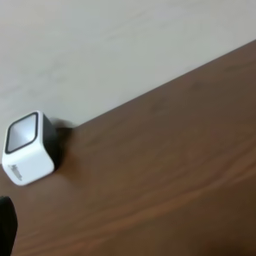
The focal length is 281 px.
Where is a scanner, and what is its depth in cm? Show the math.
Position in the image: (30, 146)
Endpoints: (2, 162), (58, 134)
Apparent span = sqrt((58 - 2)**2 + (162 - 134)**2) = 63 px
Real span ~ 11.9 cm
Depth = focal length * real span / apparent span = 281 * 11.9 / 63 = 53.1 cm
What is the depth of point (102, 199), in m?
0.40
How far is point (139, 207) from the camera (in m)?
0.35
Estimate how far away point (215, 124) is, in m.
0.42
